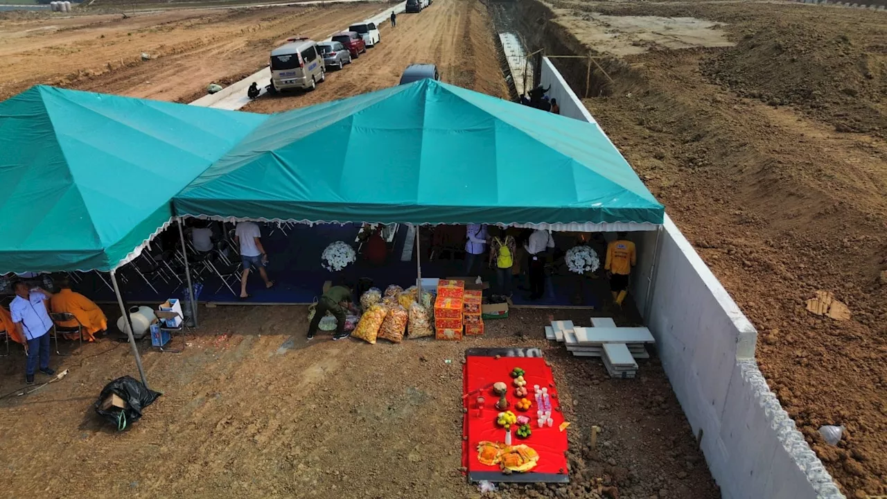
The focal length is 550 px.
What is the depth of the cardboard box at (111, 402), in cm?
689.1
